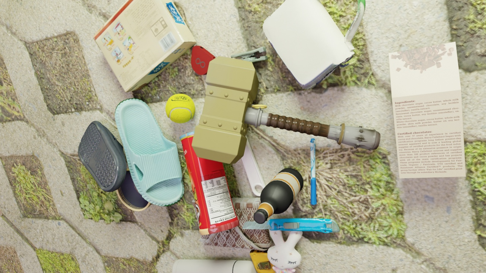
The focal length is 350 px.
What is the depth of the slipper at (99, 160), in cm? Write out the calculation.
Edge pixels: (84, 132), (121, 183)
Physical span across the view ≈ 16.0 cm
Span in the image = √((121 − 84)² + (183 − 132)²) = 63 px
Depth = focal length × physical span ÷ span in the image = 350 × 16.0 ÷ 63 = 88.9 cm
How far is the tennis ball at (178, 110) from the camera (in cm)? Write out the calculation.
Edge pixels: (165, 108), (195, 108)
Physical span across the view ≈ 6.7 cm
Span in the image = 195 − 165 = 30 px
Depth = focal length × physical span ÷ span in the image = 350 × 6.7 ÷ 30 = 78.2 cm
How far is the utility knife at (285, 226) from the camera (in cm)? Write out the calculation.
Edge pixels: (242, 226), (338, 226)
Physical span across the view ≈ 20.4 cm
Span in the image = 338 − 242 = 96 px
Depth = focal length × physical span ÷ span in the image = 350 × 20.4 ÷ 96 = 74.4 cm
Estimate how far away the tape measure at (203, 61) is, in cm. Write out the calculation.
Edge pixels: (200, 45), (200, 75)
Physical span across the view ≈ 6.3 cm
Span in the image = 75 − 45 = 30 px
Depth = focal length × physical span ÷ span in the image = 350 × 6.3 ÷ 30 = 73.5 cm
